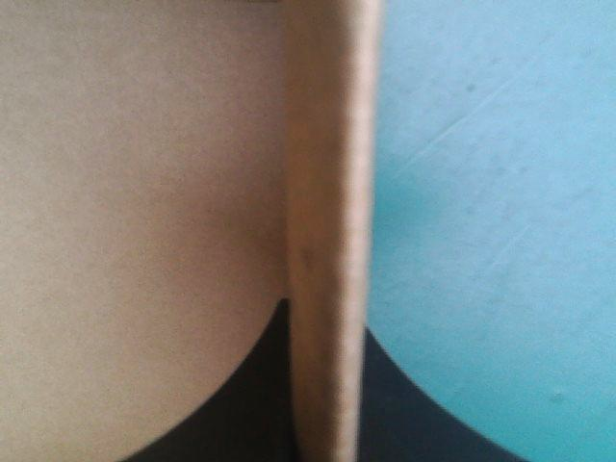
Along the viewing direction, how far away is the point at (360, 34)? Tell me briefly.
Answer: Around 14.3 cm.
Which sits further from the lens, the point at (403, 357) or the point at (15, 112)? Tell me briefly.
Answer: The point at (403, 357), by depth.
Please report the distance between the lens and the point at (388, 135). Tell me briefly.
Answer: Somewhere near 15.2 cm.
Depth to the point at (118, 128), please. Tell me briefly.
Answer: Approximately 15.1 cm.
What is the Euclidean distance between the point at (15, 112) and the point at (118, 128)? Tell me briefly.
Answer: About 3.1 cm, straight-line.
